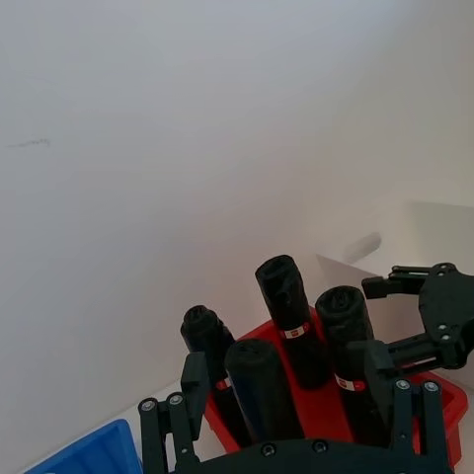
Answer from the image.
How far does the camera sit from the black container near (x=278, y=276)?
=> 392 mm
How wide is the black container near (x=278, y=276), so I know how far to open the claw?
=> 38 mm
